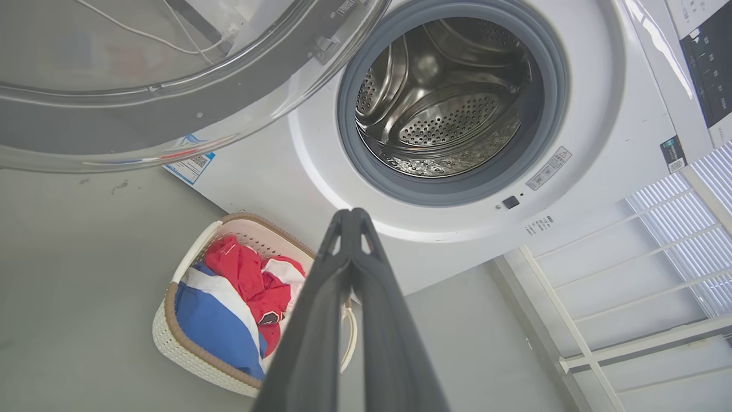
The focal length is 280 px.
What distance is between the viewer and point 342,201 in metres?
0.56

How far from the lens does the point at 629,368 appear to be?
1.38 meters

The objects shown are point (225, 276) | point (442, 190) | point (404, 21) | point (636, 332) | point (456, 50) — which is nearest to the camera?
point (404, 21)

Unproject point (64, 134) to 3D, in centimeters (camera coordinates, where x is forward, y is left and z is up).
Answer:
(20.8, 23.1, 4.9)

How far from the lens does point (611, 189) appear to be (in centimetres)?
44.8

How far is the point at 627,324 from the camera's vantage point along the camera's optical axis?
1399 mm

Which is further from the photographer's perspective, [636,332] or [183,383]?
[636,332]

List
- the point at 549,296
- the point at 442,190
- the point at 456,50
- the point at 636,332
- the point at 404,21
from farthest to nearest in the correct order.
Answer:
1. the point at 549,296
2. the point at 636,332
3. the point at 456,50
4. the point at 442,190
5. the point at 404,21

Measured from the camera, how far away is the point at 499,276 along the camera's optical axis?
68.29 inches

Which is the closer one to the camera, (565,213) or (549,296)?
(565,213)

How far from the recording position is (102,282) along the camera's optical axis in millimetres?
420

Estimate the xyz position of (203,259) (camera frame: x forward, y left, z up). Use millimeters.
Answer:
(454, 257, -100)

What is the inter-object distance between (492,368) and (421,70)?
45.38 inches

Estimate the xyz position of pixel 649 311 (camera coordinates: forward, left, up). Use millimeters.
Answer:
(1341, -1447, -572)

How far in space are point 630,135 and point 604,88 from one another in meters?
0.08

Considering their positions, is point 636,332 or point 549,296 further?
point 549,296

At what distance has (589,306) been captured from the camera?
5.007 feet

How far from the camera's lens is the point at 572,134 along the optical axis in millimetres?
424

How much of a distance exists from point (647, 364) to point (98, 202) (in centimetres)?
224.2

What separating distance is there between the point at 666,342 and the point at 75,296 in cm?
216.3

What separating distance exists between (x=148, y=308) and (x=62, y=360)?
11.6 centimetres

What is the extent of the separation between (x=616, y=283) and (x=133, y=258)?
2.03 m

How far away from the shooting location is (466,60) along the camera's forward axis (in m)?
0.68
